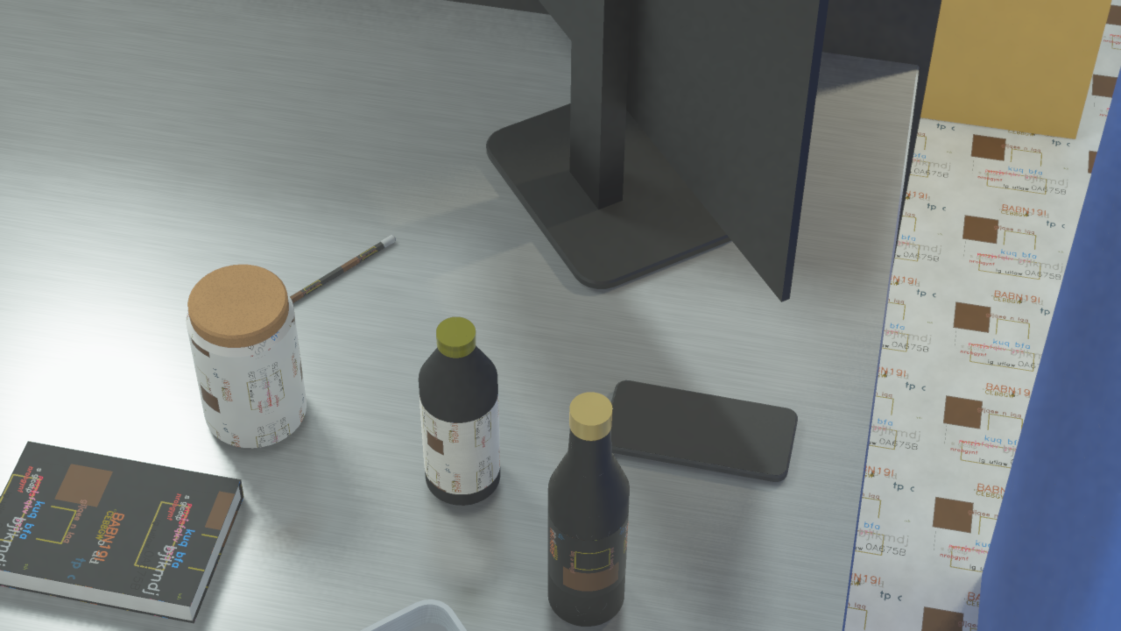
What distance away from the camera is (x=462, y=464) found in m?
1.665

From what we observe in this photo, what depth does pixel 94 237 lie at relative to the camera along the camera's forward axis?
6.230ft

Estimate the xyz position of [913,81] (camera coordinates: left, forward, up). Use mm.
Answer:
(-341, 2042, 226)

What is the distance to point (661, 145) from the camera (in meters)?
1.797

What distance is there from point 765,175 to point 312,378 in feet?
1.422

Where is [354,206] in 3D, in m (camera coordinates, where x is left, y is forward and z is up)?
(0.188, 1.927, 0.099)

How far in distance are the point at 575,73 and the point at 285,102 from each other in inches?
12.90

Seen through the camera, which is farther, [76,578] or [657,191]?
[657,191]

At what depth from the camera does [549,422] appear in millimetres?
1762

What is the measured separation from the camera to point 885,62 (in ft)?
6.755

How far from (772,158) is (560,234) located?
1.072ft

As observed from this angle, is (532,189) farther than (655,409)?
Yes

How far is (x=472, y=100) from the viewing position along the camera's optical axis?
2.020 meters

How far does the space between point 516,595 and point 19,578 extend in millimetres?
386

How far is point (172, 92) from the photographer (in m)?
2.025

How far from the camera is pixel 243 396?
1.685 meters
